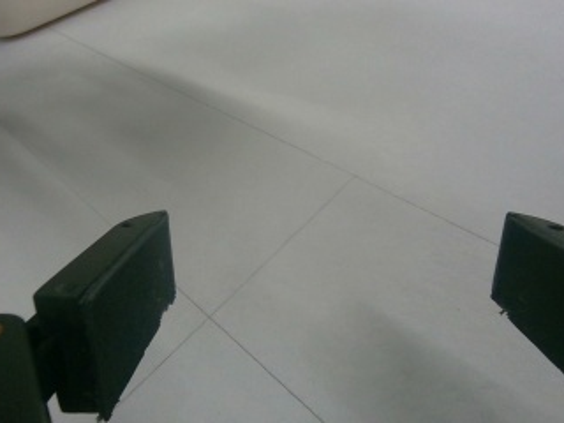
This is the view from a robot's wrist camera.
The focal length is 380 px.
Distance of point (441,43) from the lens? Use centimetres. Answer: 25.2 centimetres
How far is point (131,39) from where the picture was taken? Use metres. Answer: 0.320 metres
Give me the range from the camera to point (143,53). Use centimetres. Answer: 30.0 centimetres
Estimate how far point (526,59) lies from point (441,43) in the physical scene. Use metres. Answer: 0.053 metres
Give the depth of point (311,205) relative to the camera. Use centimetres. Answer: 17.6 centimetres
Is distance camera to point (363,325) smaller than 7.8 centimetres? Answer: no
